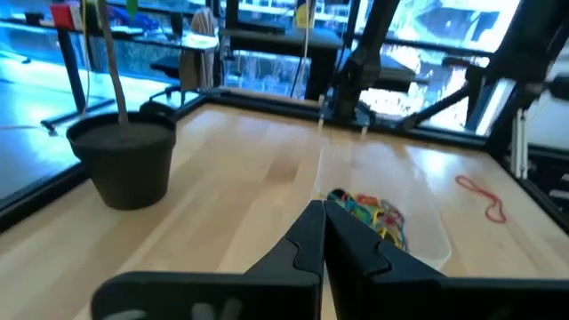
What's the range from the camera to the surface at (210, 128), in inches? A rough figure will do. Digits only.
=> 25
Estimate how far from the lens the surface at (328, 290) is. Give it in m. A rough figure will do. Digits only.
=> 0.30
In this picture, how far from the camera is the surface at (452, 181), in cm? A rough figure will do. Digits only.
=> 54
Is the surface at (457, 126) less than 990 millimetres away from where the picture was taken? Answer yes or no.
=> yes
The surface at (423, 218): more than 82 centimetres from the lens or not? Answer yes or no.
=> no
